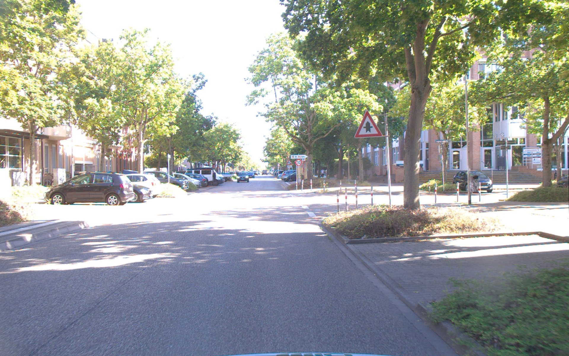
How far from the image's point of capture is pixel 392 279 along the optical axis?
688 centimetres

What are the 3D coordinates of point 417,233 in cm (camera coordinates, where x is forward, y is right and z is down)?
(1088, 291, 128)

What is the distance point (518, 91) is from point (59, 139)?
35.2 m

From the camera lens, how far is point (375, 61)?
52.7ft

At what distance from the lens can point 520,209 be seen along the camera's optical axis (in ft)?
50.7

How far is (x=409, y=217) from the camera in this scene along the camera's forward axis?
11.3 metres

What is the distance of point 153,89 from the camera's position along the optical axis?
1135 inches

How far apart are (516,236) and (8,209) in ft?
46.7

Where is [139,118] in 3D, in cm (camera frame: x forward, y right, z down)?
(3433, -1074, -388)

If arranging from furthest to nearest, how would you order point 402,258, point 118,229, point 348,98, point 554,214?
1. point 348,98
2. point 118,229
3. point 554,214
4. point 402,258

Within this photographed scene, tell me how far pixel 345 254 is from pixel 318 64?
25.1 ft

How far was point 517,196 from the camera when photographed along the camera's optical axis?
70.9 ft

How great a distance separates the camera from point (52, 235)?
1289cm

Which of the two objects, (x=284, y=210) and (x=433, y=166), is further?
(x=433, y=166)

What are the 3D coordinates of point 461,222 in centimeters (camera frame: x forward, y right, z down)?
(1131, 407, 106)

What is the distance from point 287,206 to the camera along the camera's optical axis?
21113 millimetres

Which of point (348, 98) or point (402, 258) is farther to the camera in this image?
point (348, 98)

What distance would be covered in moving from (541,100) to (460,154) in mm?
29068

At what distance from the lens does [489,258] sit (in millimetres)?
8066

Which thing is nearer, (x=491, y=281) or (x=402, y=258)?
(x=491, y=281)

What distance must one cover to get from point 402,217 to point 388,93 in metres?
36.2

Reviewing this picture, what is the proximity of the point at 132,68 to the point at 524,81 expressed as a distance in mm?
21425

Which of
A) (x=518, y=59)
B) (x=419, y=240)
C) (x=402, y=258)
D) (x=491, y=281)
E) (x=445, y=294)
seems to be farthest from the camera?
(x=518, y=59)
